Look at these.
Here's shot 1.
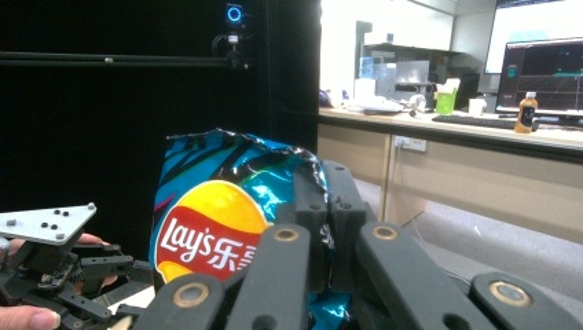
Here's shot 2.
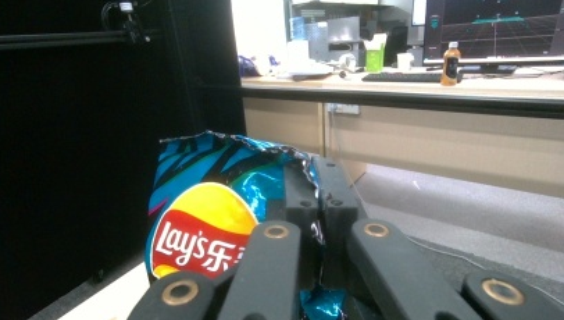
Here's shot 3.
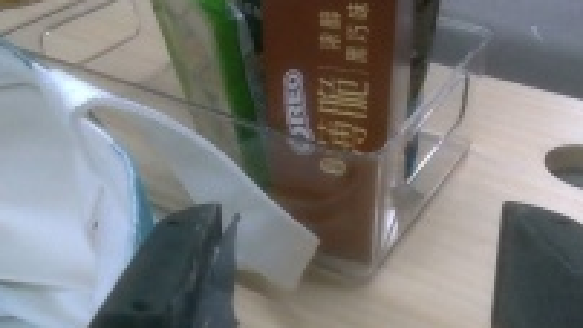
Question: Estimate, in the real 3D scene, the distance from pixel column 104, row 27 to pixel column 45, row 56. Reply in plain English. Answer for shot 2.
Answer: Close to 0.2 m.

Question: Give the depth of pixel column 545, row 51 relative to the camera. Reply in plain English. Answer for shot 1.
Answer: Somewhere near 1.4 m.

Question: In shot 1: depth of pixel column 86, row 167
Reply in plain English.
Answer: Its depth is about 1.1 m.

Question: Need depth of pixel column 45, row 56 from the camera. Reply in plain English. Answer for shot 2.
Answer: The camera is 1.0 m from pixel column 45, row 56.

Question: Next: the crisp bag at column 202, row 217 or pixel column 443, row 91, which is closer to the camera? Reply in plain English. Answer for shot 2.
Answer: Looks like the crisp bag at column 202, row 217.

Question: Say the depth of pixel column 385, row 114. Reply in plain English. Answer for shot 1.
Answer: It's roughly 1.7 m from the lens.

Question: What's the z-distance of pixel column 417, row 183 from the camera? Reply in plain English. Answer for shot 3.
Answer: Its depth is about 0.4 m.

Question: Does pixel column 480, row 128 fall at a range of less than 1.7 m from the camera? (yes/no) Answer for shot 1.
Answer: yes

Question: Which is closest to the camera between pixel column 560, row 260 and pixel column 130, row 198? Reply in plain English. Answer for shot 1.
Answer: The nearer one is pixel column 130, row 198.

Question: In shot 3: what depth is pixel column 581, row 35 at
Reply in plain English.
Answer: Roughly 2.0 m.

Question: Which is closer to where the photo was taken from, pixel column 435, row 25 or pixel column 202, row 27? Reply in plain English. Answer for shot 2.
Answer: Pixel column 202, row 27 sits closer.

